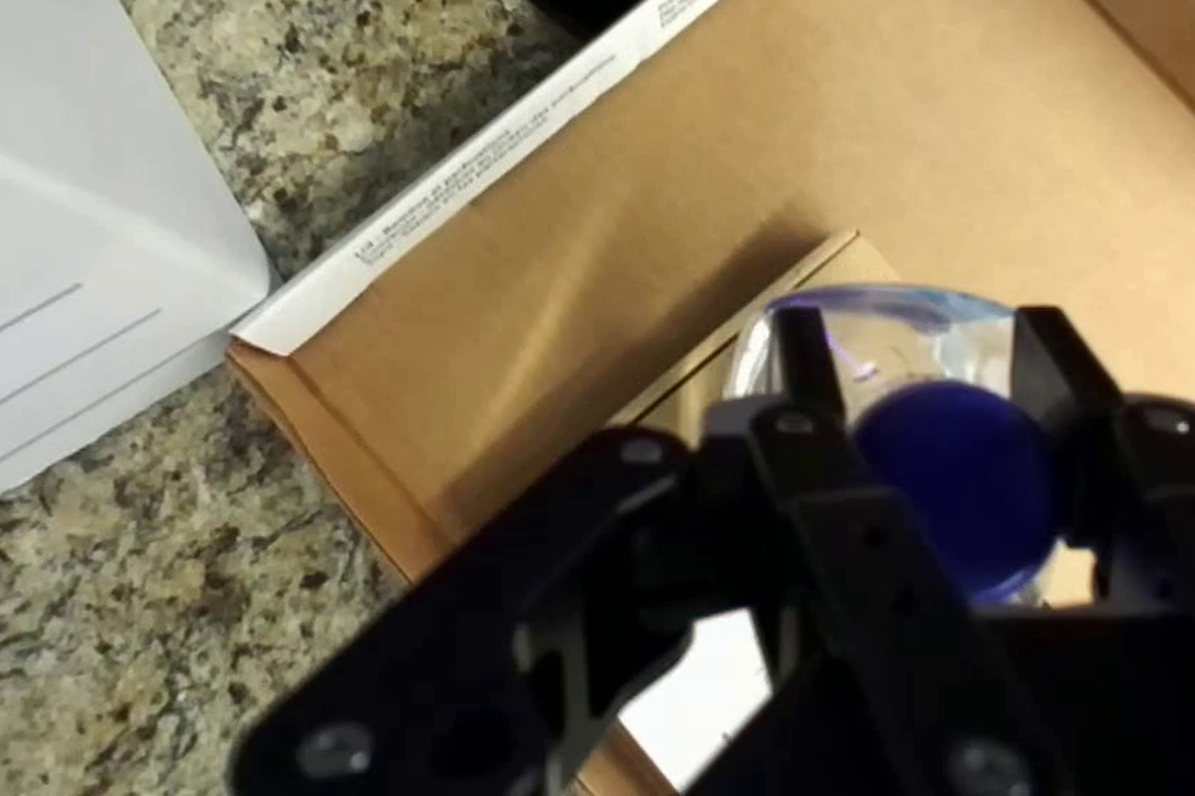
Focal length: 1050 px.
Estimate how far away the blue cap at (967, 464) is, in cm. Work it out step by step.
Physical span ≈ 3.0 cm
Opposite edges: (910, 385), (1041, 566)
Span in pixels = √((1041 − 910)² + (566 − 385)²) = 223 px
Distance = focal length × physical span ÷ span in pixels = 1050 × 3.0 ÷ 223 = 14.1 cm
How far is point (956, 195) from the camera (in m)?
0.383
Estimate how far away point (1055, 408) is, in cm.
14.9
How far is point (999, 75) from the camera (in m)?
0.393
